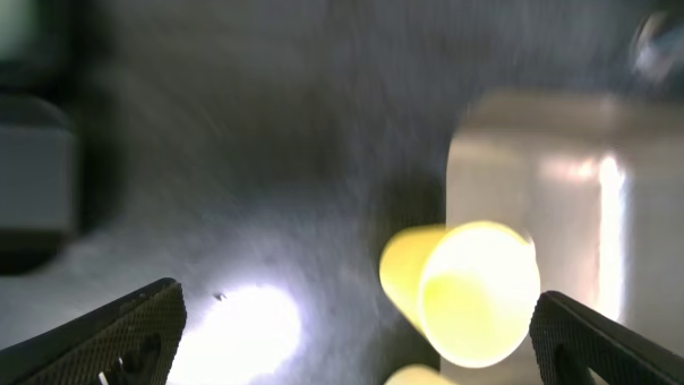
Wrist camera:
Prompt: Along the viewing direction, how far away is the yellow cup near <476, 292>? Round it.
Response: 9 in

Prompt: Does the spot at <410, 88> or the spot at <63, 232> sit farther from the camera?
Response: The spot at <410, 88>

Prompt: Camera-to-spot at <361, 41> range? Round it.
Response: 11 in

Prompt: Find the distance between the spot at <455, 82> and the camera. Round it.
Response: 12 in

Prompt: Give me the range from the camera to the spot at <32, 272>. Round it.
Response: 8 in

Prompt: Let me know the depth of the spot at <361, 202>. Round it.
Response: 11 in

